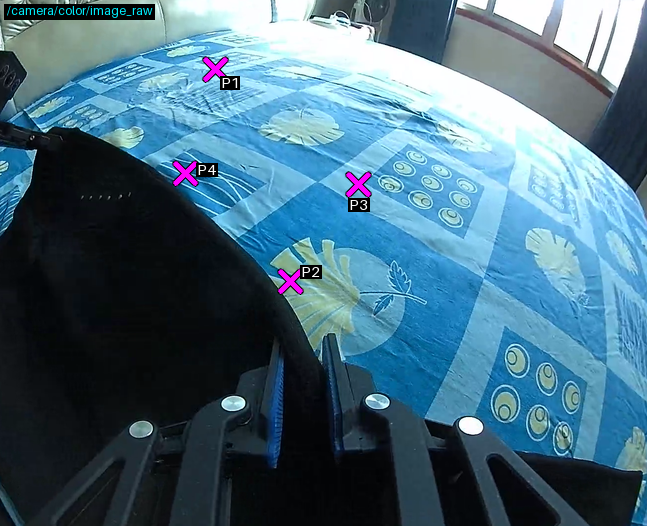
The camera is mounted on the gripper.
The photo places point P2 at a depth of 255 mm.
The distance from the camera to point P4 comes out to 333 mm.
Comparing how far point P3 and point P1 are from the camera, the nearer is point P3.
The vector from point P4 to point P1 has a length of 481 mm.
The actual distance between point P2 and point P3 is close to 167 mm.
